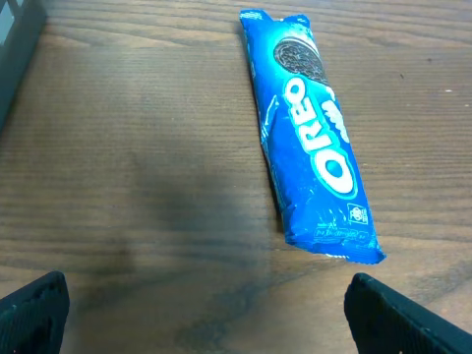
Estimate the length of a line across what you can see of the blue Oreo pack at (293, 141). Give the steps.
Actual size ≈ 5.1 cm
Opposite edges: (264, 150), (344, 126)
Size in the image = √((344 - 264)² + (150 - 126)²) = 84 px
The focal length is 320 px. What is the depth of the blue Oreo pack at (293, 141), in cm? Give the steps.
Depth = focal length × actual size / size in the image = 320 × 5.1 / 84 = 19.4 cm
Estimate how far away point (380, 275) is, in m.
0.18
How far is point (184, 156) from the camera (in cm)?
21.2
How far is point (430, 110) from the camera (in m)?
0.25
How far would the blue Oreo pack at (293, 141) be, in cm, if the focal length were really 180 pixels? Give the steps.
Depth = focal length × actual size / size in the image = 180 × 5.1 / 84 = 10.9 cm
